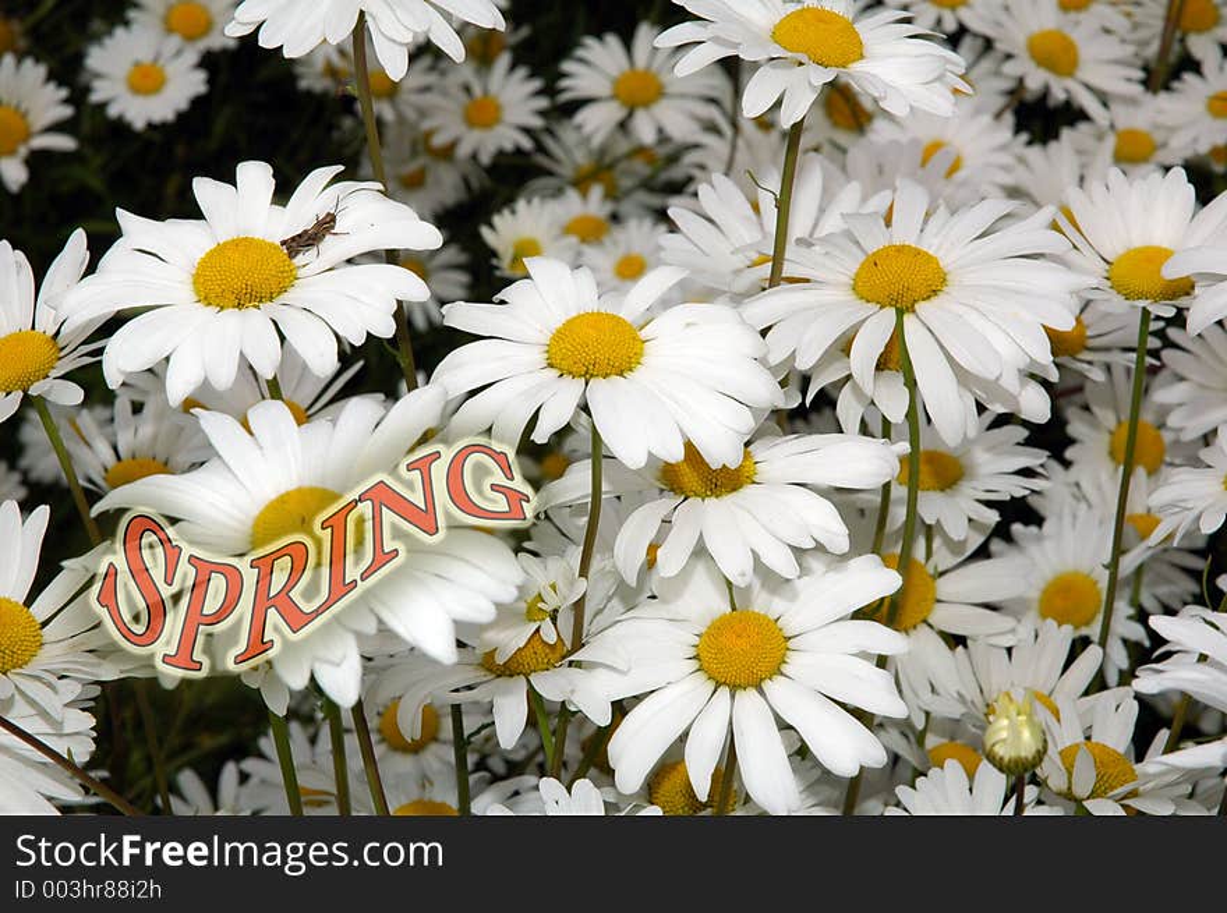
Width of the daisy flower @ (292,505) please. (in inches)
2.5
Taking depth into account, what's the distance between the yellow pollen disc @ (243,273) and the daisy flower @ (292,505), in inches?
2.1
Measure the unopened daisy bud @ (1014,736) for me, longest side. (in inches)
0.6
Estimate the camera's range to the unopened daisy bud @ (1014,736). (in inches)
15.5
